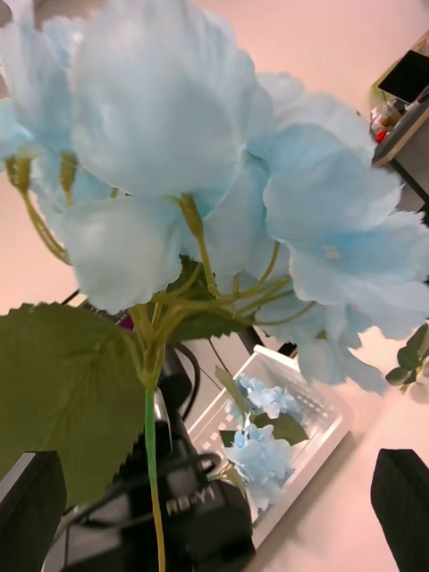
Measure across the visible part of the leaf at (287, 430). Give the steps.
Real size ≈ 8.0 cm
Edge pixels: (262, 414), (303, 440)
Size in the image = √((303 − 262)² + (440 − 414)²) = 49 px
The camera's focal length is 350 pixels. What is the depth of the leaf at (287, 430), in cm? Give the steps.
Depth = focal length × real size ÷ size in the image = 350 × 8.0 ÷ 49 = 57.1 cm
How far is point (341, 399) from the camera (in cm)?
53.0
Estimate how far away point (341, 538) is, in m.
0.423
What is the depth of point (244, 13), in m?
2.219
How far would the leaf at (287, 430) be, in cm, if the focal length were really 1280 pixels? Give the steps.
Depth = focal length × real size ÷ size in the image = 1280 × 8.0 ÷ 49 = 209.0 cm
